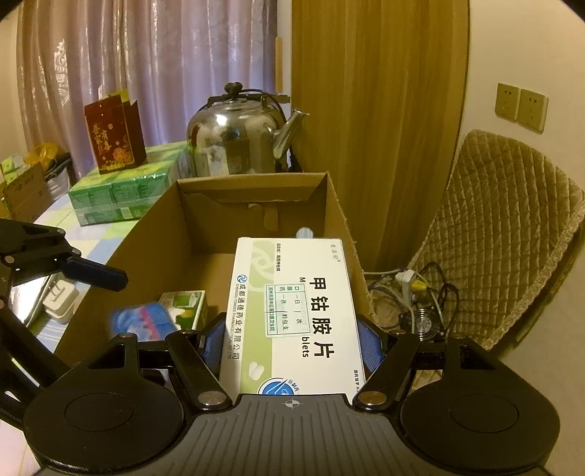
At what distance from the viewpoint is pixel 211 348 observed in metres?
0.106

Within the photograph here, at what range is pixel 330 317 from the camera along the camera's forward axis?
13.6 centimetres

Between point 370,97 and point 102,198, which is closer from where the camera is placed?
point 102,198

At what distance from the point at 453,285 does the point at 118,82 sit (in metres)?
1.760

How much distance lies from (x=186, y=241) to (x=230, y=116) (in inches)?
11.13

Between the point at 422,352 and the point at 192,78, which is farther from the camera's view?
the point at 192,78

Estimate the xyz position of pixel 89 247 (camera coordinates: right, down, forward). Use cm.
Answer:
(-40.6, -1.4, 44.7)

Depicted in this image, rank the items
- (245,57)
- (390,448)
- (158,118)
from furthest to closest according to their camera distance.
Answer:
(158,118), (245,57), (390,448)

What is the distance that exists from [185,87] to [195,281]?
134.2 cm

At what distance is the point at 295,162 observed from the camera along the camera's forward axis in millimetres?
568

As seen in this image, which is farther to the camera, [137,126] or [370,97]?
[370,97]

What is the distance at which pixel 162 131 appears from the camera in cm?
131.1

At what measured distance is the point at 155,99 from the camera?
3.958 feet

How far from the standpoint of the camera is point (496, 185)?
1.586 feet

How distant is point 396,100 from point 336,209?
1.709 ft

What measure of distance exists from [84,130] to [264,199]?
5.323 feet

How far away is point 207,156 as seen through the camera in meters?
0.533

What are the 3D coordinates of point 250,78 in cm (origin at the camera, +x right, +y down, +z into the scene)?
(-20.9, -90.8, 120.4)

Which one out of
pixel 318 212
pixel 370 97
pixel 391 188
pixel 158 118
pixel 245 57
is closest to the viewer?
pixel 318 212

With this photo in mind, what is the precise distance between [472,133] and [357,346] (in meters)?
0.697

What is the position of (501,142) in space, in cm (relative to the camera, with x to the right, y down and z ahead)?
(47.9, -25.5, 45.2)

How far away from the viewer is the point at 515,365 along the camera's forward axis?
1.537 feet

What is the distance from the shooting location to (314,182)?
35.2 centimetres
